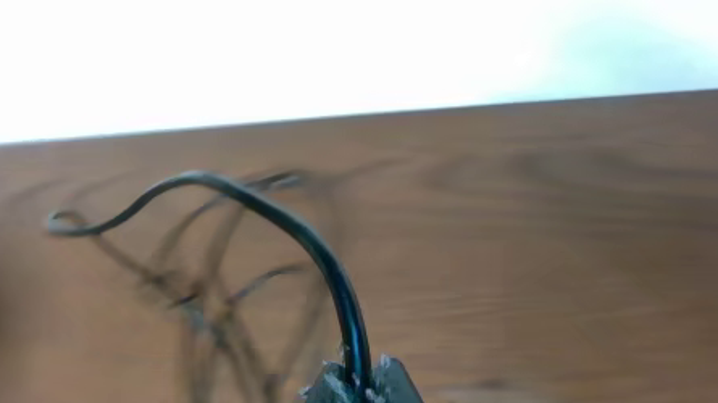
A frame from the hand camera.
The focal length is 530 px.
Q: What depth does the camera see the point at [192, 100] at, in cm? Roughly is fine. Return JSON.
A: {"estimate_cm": 62}
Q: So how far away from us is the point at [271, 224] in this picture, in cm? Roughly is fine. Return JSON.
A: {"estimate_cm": 56}
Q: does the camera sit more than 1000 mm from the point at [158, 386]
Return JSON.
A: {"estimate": false}
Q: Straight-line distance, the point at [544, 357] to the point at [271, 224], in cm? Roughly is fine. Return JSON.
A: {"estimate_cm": 30}
